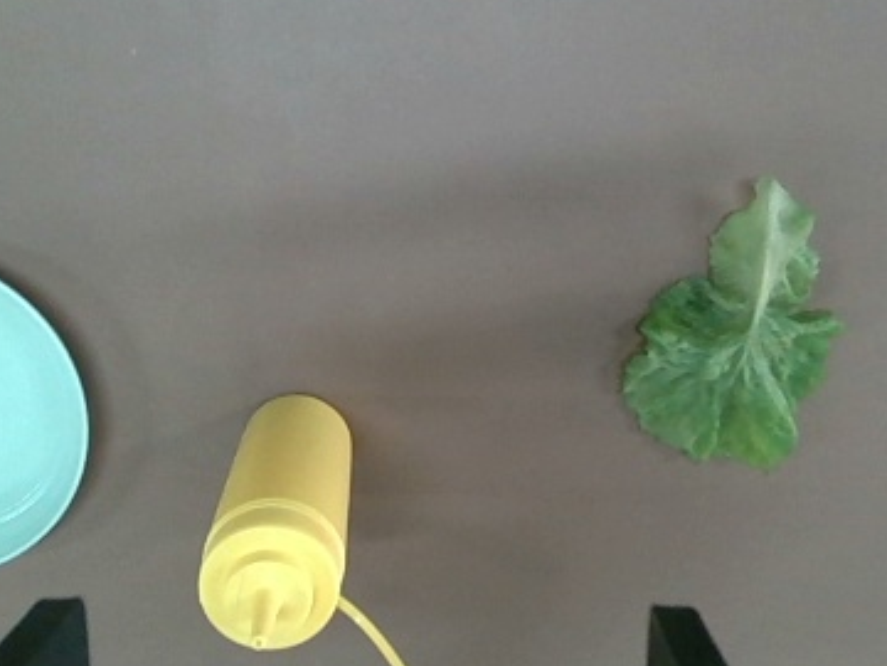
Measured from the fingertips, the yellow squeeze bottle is 0.255 metres away.
